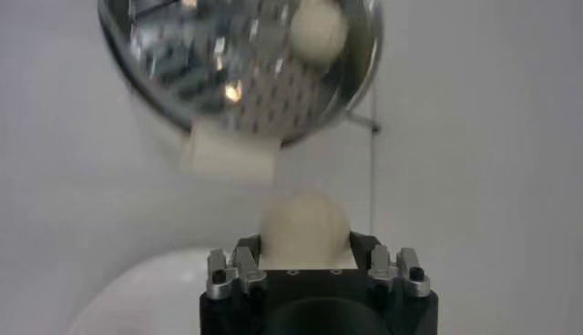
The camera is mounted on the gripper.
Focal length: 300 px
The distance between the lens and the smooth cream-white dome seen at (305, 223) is 9.2 in.
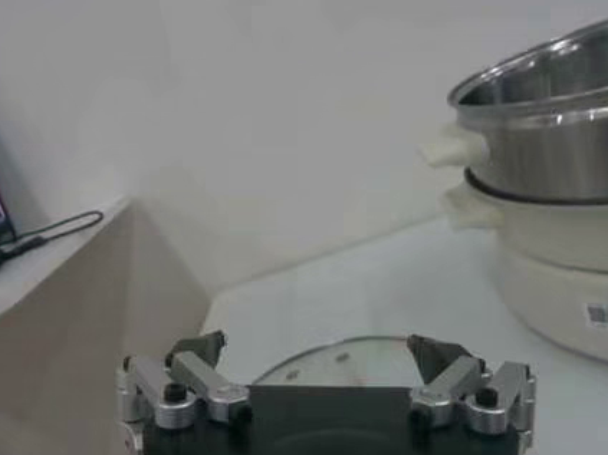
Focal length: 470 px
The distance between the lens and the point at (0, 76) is 27.8 in.
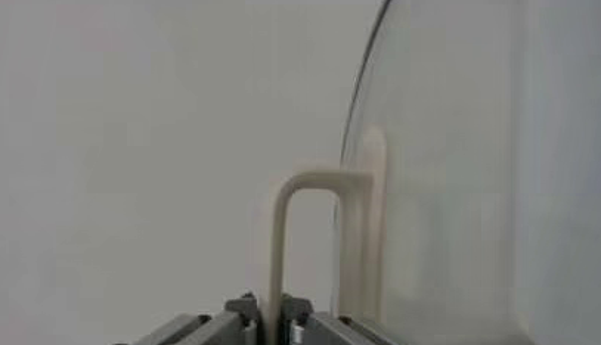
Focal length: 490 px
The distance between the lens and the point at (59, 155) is 21.7 in.
